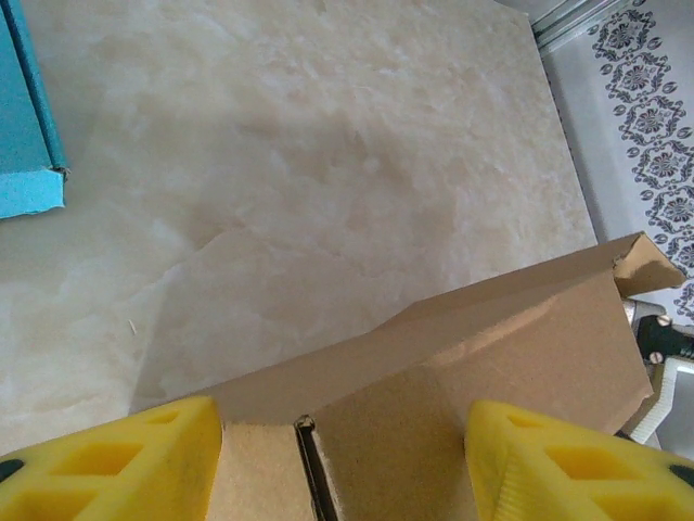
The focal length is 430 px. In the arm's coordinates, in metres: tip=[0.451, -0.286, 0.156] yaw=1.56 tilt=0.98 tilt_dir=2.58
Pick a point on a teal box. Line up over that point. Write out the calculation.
Teal box: at (33, 157)
Where the gripper would land: (343, 419)
Gap right in the image ≈ -0.070 m
Gap up in the image ≈ 0.092 m
Image right, in the arm's axes = (cos(yaw), sin(yaw)) = (cos(1.56), sin(1.56)) = (0.011, 1.000)
Image up, in the arm's axes = (-sin(yaw), cos(yaw)) = (-1.000, 0.011)
Move = gap right · image right + gap up · image up = -0.070 · (0.011, 1.000) + 0.092 · (-1.000, 0.011) = (-0.093, -0.069) m
Target = tip + move = (0.451, -0.286) + (-0.093, -0.069) = (0.358, -0.355) m
Distance to move = √((-0.093)² + (-0.069)²) = 0.116 m
Lined up already (within 0.02 m)? 0.116 ≥ 0.02, so no
